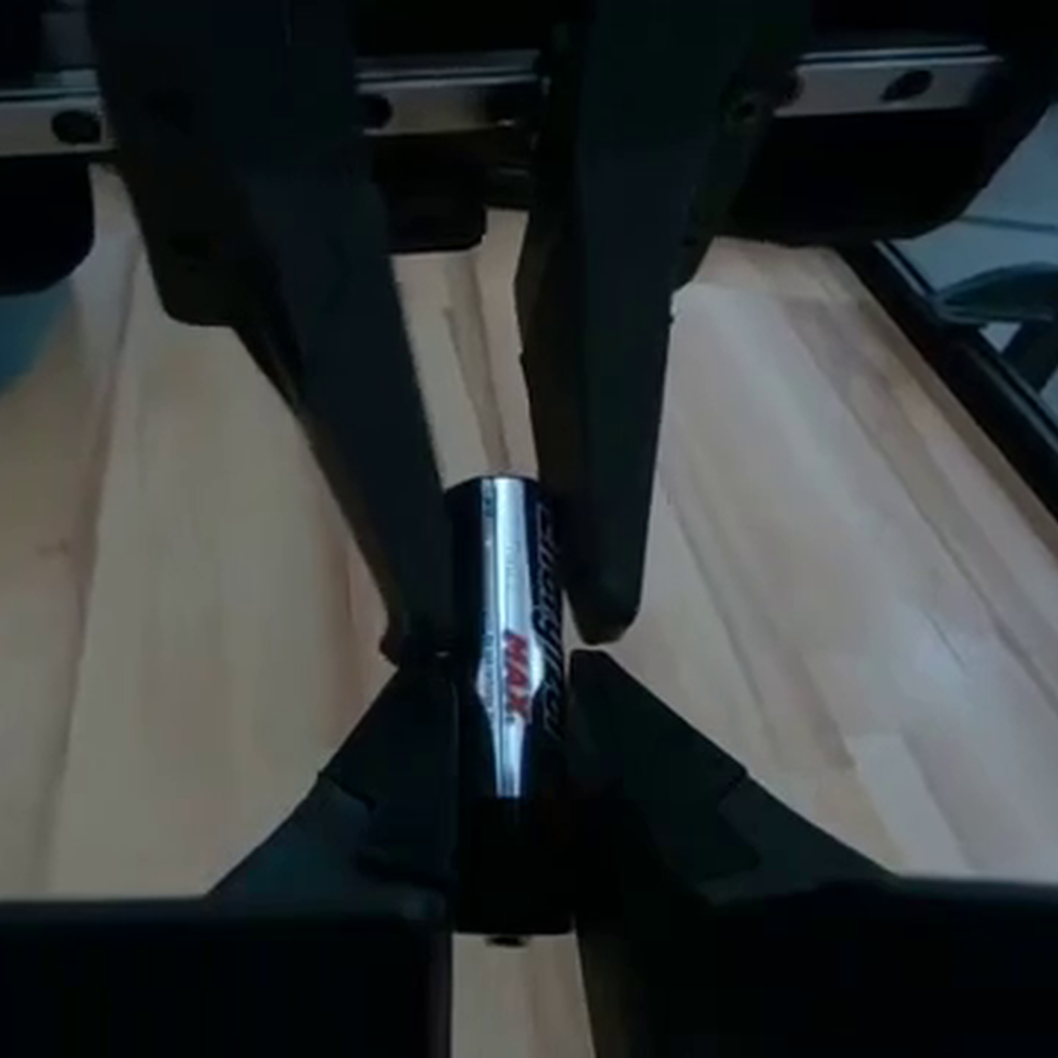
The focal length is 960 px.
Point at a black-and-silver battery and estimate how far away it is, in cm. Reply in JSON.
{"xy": [509, 677], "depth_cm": 10.1}
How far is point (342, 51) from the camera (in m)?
0.106
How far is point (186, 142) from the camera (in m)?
0.114
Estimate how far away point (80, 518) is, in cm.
30.6
